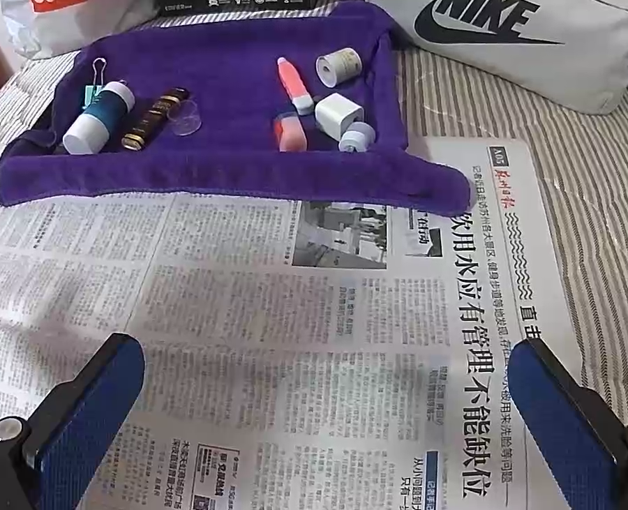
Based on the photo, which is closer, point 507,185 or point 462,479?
point 462,479

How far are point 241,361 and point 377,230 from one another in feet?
0.404

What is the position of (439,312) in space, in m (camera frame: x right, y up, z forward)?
(0.074, -0.035, 0.246)

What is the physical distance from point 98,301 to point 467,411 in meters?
0.239

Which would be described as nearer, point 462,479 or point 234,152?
point 462,479

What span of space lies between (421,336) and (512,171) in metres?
0.150

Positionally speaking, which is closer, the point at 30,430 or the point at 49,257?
the point at 30,430

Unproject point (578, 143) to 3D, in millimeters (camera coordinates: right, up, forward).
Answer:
(235, 95, 320)

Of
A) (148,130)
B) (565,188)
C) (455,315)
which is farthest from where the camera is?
(148,130)

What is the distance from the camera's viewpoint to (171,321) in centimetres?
25.5

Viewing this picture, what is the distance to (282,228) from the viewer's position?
0.958ft

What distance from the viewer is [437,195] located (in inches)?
10.82

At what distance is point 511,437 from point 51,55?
66.6cm

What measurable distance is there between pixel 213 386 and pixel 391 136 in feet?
0.641

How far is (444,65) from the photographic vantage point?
389 mm

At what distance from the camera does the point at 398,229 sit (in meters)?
0.284

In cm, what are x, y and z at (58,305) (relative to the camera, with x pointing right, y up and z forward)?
(-17.9, -3.9, 26.3)

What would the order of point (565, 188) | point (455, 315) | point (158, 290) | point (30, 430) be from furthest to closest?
1. point (565, 188)
2. point (158, 290)
3. point (455, 315)
4. point (30, 430)

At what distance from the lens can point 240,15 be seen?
18.98 inches

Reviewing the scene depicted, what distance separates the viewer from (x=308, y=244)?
0.928 ft

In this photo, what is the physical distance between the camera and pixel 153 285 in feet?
0.892

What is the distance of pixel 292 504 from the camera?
0.637 feet

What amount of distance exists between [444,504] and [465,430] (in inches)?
1.66
